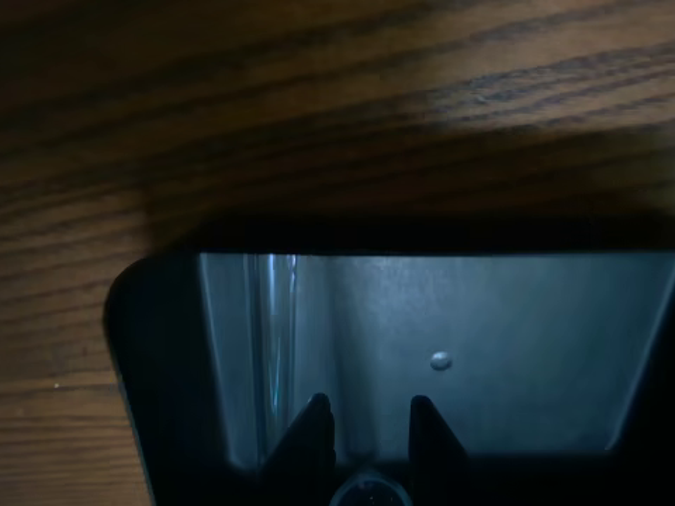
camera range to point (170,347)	14cm.
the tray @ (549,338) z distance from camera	16cm.
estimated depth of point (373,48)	12cm.
